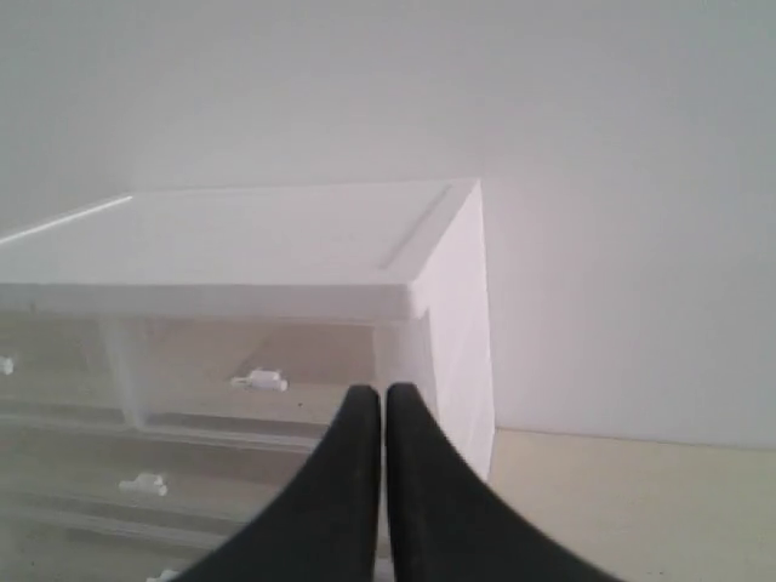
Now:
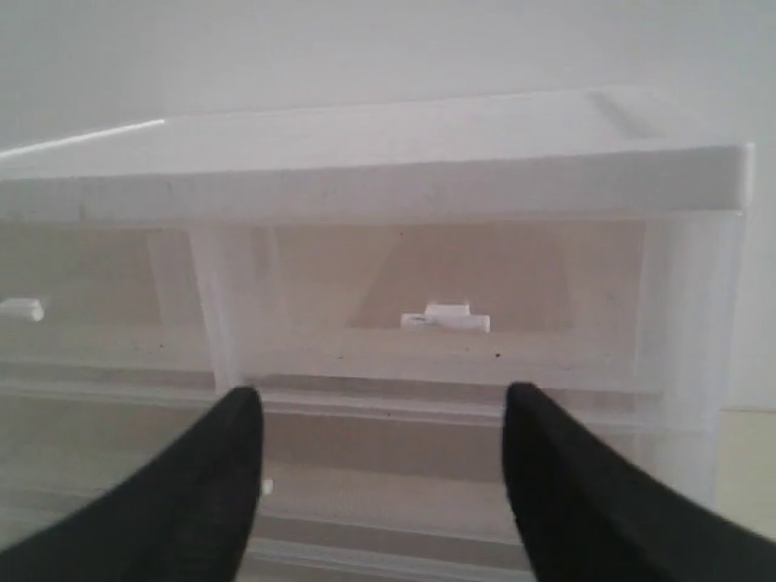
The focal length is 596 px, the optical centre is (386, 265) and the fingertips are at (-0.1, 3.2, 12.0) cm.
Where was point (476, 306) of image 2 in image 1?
[285, 371]
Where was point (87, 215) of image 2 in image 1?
[35, 308]
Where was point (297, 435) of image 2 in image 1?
[183, 456]
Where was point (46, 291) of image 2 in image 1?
[16, 350]
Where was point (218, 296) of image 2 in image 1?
[122, 361]
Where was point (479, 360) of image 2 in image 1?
[288, 407]
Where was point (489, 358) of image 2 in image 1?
[295, 405]
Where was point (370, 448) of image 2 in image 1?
[229, 465]
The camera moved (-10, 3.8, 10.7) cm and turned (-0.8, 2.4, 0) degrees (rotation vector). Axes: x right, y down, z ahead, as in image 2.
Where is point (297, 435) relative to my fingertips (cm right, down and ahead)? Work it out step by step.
In image 1: (183, 456)
Lens distortion: small
With the camera's turn undone = (183, 456) rotated by (0.8, -2.4, 0) degrees = (156, 450)
Shift in x = 156 - 297 = -141 px
Pixels from centre = 156 - 386 = -230 px
Depth = (focal length * move right - pixels from centre * move ahead) / shift = (596 * (-10) - (-230) * 10.7) / (-141) = (-5960 - (-2461)) / (-141) = -3499 / (-141) = 24.8 cm
Right of the camera = (x - centre x) * depth / focal length = (297 - 386) * 24.8 / 596 = -3.7 cm
Down from the camera = (y - centre y) * depth / focal length = (435 - 265) * 24.8 / 596 = 7.1 cm
From the fingertips = (right, down, depth) - fingertips = (-3.7, 7.1, 24.8) - (-0.1, 3.2, 12.0) = (-3.6, 3.9, 12.8) cm
Would closing now pinch that exact spot? no
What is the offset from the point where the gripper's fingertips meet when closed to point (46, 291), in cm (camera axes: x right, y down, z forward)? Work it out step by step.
In image 1: (16, 350)
Lens distortion: small
With the camera's turn undone = (16, 350) rotated by (0.8, -2.4, 0) degrees = (-19, 344)
Shift in x = -19 - 46 = -65 px
Pixels from centre = -19 - 386 = -405 px
Depth = (focal length * move right - pixels from centre * move ahead) / shift = (596 * (-10) - (-405) * 10.7) / (-65) = (-5960 - (-4333.5)) / (-65) = -1626.5 / (-65) = 25.0 cm
Right of the camera ≈ -14.0 cm
Down from the camera ≈ 1.1 cm
From the fingertips = (right, down, depth) - fingertips = (-14.0, 1.1, 25.0) - (-0.1, 3.2, 12.0) = (-13.9, -2.1, 13.0) cm
Would closing now pinch that exact spot? no
